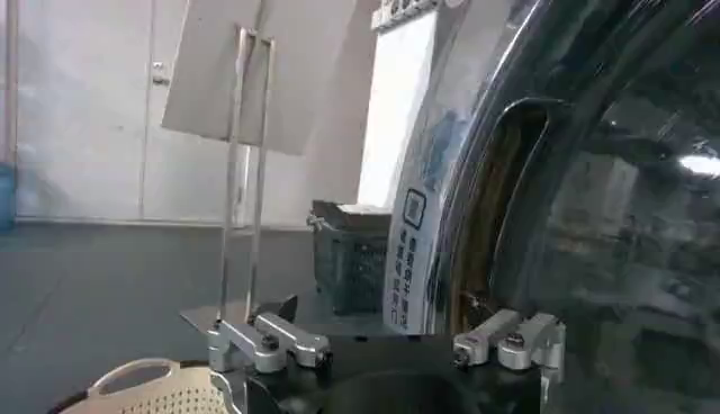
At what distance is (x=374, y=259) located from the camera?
57.65 inches

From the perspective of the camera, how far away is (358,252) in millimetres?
1435

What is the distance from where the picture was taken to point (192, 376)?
579 mm

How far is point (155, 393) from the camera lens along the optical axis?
21.72 inches
